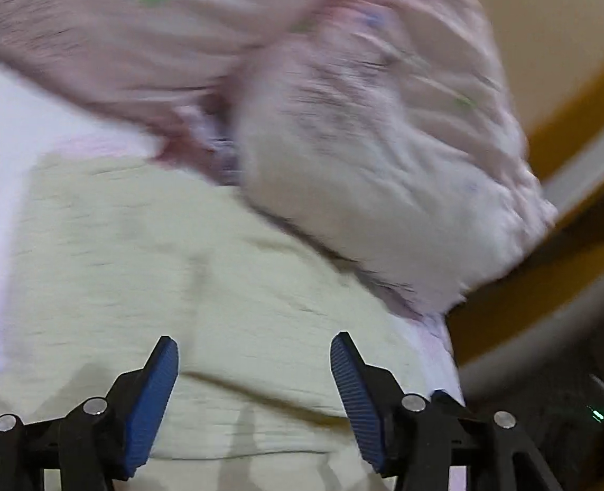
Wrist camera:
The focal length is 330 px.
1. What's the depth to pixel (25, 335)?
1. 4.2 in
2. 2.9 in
1
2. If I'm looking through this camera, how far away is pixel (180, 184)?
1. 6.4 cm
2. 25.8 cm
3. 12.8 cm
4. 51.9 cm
2
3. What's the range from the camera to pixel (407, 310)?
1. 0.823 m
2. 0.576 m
2
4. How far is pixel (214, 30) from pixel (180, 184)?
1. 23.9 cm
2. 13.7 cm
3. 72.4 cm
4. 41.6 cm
2
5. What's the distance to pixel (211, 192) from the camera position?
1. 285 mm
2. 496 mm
1
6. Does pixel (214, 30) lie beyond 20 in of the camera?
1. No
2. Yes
1
